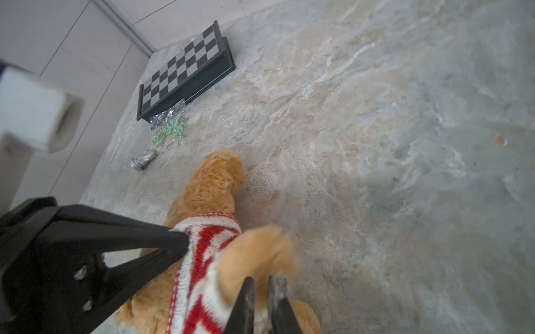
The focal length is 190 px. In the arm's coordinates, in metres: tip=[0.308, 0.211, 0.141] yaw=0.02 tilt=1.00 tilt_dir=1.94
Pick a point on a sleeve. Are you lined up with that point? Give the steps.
Sleeve: pixel (202, 248)
Going straight down, the gripper lands at: (255, 287)
Offset right in the picture ≈ -0.055 m
Offset up in the picture ≈ 0.023 m
Picture right, in the arm's axes = (cos(yaw), sin(yaw)) = (cos(0.02), sin(0.02)) = (1.000, 0.020)
Picture up, in the arm's axes = (-sin(yaw), cos(yaw)) = (-0.020, 1.000)
Move = offset right × picture right + offset up × picture up = -0.055 × (1.000, 0.020) + 0.023 × (-0.020, 1.000) = (-0.055, 0.022) m
Target = tip + move = (0.308, 0.211) + (-0.055, 0.022) = (0.253, 0.233) m
Length of the move = √((-0.055)² + 0.022²) = 0.059 m
Lined up (within 0.02 m)? 0.059 ≥ 0.02, so no
